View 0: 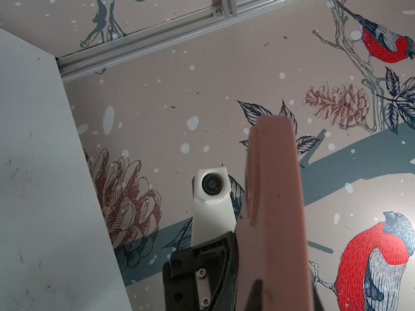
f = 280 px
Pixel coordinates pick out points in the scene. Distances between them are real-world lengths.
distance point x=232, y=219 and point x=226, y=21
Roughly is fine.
About 57 centimetres, straight-line.

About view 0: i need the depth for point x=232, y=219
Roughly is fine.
Looks like 30 centimetres.

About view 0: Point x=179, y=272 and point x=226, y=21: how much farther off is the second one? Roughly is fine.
46 centimetres.

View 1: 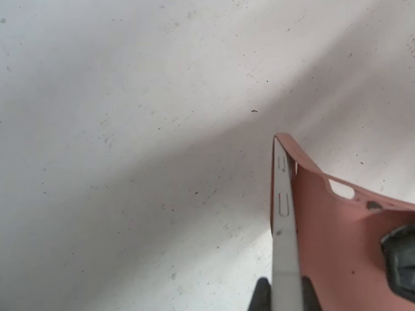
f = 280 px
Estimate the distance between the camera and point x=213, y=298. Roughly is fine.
23 centimetres.

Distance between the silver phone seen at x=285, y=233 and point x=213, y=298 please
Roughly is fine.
approx 16 centimetres

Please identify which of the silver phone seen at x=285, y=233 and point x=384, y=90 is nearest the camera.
I'd say the silver phone seen at x=285, y=233.

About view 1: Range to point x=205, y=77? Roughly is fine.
The camera is 26 centimetres from point x=205, y=77.

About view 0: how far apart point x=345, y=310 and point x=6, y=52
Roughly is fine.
My estimate is 85 centimetres.

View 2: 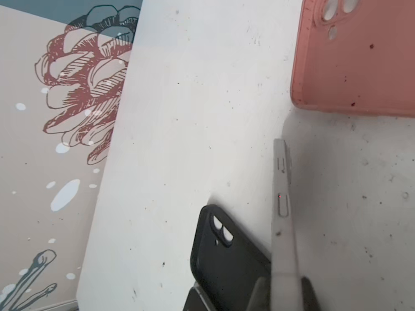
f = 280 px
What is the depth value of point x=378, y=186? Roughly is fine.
About 15 centimetres from the camera.

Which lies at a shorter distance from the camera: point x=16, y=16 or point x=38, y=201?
Point x=16, y=16.

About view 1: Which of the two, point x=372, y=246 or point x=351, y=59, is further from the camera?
Looks like point x=351, y=59.

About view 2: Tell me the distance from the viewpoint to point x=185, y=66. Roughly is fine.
Roughly 34 centimetres.

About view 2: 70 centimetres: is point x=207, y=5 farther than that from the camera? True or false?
False

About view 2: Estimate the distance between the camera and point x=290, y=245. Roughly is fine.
9 centimetres from the camera.

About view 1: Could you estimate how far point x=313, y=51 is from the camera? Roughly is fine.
Its depth is about 24 centimetres.

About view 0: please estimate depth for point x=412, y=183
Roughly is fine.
Estimated at 61 centimetres.

